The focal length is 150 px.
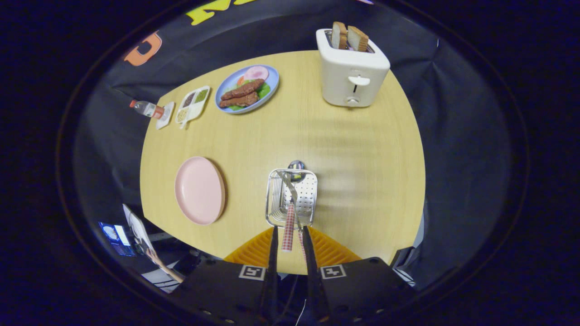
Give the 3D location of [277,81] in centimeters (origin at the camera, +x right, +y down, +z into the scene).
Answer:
(-4.4, -25.7, 32.6)

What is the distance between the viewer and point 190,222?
1.154ft

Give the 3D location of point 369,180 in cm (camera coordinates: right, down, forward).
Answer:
(16.8, 3.7, 29.1)

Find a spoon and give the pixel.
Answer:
(289, 220)

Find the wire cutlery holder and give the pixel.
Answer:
(307, 196)

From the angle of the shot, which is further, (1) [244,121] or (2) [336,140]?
(1) [244,121]

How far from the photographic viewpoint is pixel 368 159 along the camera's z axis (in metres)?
0.297

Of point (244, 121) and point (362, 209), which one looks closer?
point (362, 209)

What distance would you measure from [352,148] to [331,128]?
0.071m

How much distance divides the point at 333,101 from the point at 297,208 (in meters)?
0.289

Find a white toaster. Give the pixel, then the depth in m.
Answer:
(353, 72), 0.182 m

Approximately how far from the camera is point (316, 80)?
339 mm

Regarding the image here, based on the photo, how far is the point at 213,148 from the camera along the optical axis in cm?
36.7

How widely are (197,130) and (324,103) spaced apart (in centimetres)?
39.5

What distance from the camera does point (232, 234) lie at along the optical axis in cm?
32.9

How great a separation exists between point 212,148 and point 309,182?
28.9 cm

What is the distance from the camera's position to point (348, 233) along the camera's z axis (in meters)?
0.283

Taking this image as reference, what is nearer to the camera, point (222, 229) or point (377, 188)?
point (377, 188)

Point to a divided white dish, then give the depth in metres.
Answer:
(192,104), 0.383 metres

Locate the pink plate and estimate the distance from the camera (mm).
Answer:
(199,190), 351 mm

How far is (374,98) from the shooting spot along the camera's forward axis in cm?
26.4

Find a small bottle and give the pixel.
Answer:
(147, 109)

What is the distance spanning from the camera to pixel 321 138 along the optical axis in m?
0.321
